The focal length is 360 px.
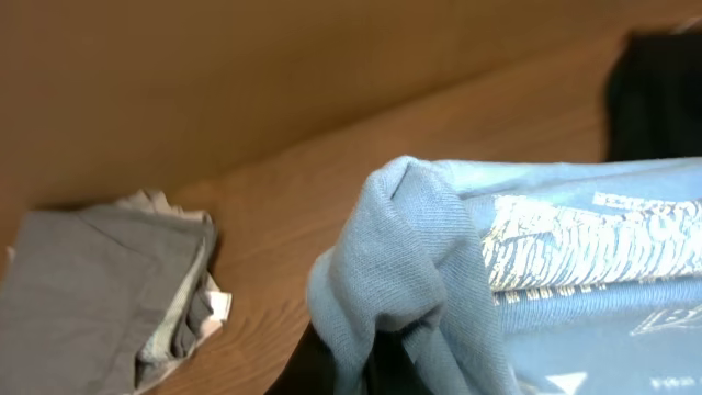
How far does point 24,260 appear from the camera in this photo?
475 mm

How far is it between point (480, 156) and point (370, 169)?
7.13 inches

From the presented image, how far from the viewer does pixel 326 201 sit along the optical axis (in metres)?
0.577

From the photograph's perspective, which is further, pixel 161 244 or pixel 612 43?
pixel 612 43

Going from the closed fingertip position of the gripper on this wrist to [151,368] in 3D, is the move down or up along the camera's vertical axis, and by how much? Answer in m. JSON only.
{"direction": "down", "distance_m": 0.181}

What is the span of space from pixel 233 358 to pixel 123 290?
6.89 inches

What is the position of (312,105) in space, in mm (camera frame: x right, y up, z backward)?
(-62, 141, -545)

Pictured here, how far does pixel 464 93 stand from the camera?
62.8 cm

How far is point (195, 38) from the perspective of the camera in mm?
371

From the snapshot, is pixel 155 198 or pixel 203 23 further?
pixel 155 198

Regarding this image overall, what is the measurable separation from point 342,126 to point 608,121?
0.434 m

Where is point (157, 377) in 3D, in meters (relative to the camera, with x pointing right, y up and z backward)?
(-0.270, -0.248, -0.488)

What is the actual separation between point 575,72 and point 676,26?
207 millimetres

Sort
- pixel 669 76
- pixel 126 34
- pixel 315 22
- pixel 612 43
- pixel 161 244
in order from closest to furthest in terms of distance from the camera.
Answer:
pixel 126 34
pixel 315 22
pixel 161 244
pixel 669 76
pixel 612 43

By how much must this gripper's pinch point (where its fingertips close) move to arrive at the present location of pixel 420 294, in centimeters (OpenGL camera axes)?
(1.6, 1.3, 1.7)

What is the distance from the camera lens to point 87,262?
0.475m

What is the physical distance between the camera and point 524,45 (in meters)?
0.602

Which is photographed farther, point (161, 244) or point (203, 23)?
point (161, 244)

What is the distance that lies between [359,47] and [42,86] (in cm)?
35.3

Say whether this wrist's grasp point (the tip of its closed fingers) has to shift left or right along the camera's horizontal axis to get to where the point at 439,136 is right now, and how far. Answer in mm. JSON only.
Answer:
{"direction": "right", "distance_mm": 147}

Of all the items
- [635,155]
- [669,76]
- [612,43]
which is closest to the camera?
[635,155]

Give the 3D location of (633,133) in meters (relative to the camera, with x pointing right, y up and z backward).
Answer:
(0.433, 0.100, -0.543)

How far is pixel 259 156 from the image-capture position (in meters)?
0.612

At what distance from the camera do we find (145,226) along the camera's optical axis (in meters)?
0.485

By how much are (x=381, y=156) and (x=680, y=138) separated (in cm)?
45.0

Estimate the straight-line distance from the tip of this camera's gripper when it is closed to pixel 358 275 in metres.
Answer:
0.025

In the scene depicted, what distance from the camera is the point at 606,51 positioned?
24.75 inches
